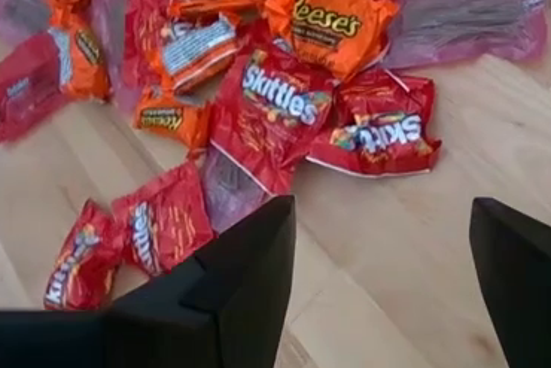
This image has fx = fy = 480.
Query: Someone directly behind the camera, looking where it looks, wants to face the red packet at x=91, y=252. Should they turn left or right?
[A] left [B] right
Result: [A] left
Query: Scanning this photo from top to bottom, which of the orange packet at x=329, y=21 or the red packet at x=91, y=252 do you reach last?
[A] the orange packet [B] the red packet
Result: [B] the red packet
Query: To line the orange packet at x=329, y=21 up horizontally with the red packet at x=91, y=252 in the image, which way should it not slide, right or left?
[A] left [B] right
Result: [B] right
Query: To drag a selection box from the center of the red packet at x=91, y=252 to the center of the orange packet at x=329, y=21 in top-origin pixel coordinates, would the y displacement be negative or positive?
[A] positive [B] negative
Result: [B] negative
